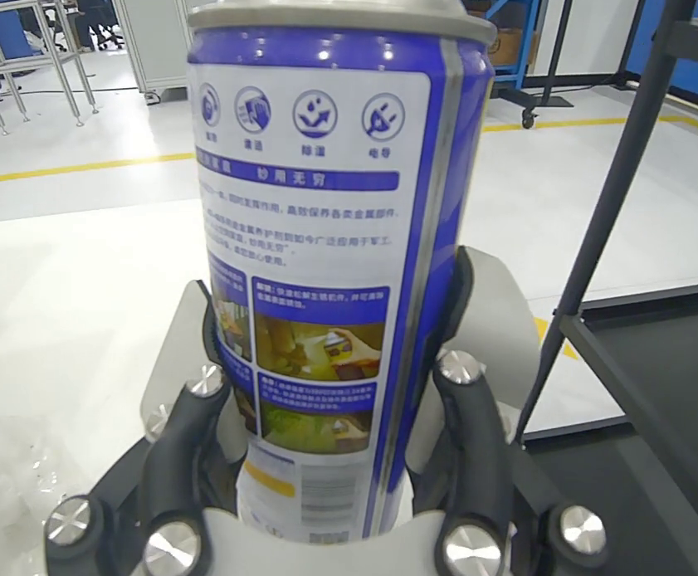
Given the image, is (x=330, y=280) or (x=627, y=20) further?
(x=627, y=20)

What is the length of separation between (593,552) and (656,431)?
0.484 metres

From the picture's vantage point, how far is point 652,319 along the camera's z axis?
0.564 m

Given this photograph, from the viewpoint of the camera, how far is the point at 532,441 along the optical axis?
823 millimetres

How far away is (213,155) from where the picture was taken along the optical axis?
70mm

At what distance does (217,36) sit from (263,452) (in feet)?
0.304

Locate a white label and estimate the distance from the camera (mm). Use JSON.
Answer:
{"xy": [310, 258], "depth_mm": 73}

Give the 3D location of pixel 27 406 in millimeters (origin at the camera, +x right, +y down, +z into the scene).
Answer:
(-184, 68, 214)

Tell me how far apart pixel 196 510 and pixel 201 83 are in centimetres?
7.3

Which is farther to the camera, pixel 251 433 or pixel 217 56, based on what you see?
pixel 251 433

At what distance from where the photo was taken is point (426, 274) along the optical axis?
0.083 metres

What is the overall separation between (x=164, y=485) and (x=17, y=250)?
1.243ft

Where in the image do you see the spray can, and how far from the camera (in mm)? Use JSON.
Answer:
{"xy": [335, 208], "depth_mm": 68}

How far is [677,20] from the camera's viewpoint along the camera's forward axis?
1.011 ft

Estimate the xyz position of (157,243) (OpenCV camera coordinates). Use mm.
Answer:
(-165, -37, 330)

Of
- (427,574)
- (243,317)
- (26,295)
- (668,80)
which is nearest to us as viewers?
(427,574)

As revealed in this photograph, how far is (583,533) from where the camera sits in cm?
6.6

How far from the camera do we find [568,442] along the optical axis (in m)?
0.812

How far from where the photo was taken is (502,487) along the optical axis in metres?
0.066
